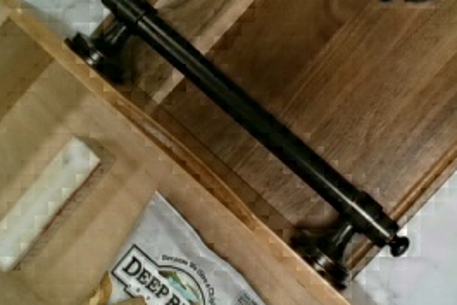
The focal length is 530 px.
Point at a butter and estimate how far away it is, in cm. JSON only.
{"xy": [40, 202], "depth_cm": 42.0}
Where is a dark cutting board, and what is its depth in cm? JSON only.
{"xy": [407, 88], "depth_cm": 43.7}
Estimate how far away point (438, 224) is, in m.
0.445
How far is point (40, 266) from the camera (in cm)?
44.9
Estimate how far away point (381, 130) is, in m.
0.437
